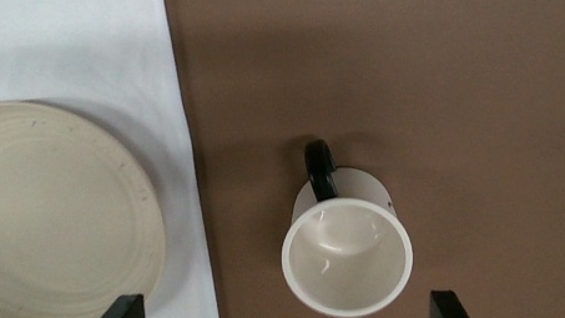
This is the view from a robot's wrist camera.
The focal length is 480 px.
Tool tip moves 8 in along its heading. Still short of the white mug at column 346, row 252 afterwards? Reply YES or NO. YES
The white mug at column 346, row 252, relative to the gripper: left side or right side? right
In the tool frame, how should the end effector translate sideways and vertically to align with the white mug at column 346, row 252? 1.5 in right, then 3.4 in down
